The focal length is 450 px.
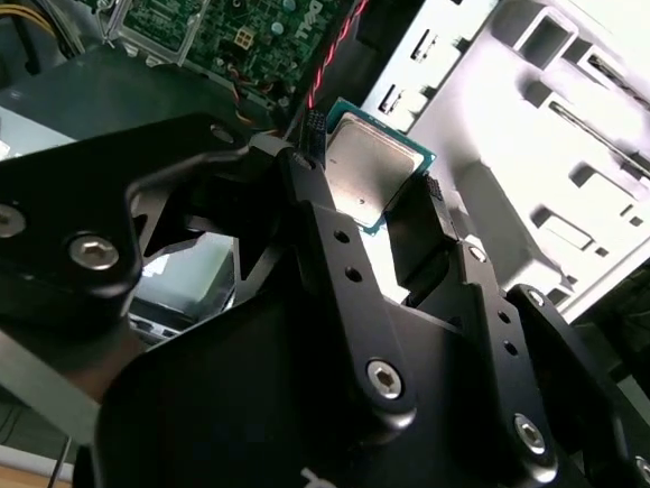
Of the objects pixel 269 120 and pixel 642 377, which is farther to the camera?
pixel 642 377

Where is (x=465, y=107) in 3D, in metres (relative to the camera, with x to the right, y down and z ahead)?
(0.108, -0.105, 0.337)

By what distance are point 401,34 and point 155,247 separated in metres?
0.118

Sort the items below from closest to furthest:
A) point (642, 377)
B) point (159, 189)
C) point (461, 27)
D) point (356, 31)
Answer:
1. point (159, 189)
2. point (356, 31)
3. point (461, 27)
4. point (642, 377)

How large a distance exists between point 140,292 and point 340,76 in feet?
0.520

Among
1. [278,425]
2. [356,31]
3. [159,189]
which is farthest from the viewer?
[356,31]

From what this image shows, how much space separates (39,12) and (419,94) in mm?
262

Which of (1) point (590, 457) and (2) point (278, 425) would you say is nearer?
(2) point (278, 425)

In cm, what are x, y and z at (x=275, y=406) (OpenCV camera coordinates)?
(-0.7, 2.3, 6.4)

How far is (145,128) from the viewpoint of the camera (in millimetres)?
97

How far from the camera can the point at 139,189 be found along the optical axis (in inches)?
3.26

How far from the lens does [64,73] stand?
0.769ft

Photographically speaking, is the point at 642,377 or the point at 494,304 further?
the point at 642,377

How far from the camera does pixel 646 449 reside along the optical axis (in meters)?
0.091

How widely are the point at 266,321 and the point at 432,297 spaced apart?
60mm

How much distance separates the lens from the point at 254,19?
0.295 m

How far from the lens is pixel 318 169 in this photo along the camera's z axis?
116mm

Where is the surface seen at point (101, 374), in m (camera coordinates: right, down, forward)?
(-0.032, 0.018, 0.063)

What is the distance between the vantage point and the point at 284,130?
32.5 cm

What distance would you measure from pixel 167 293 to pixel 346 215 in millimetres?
175

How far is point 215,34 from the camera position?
11.87 inches

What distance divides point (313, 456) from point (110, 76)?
26.2 cm

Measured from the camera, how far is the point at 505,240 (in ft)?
0.914
